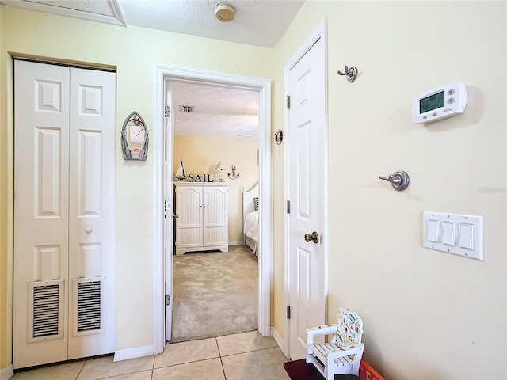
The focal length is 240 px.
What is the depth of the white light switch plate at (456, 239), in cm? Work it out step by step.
Edges: (422, 235), (483, 235)
True size ≈ 17.0 cm
Size in the image = 483 - 422 = 61 px
Distance from the camera = focal length · true size / size in the image = 240 · 17.0 / 61 = 66.9 cm
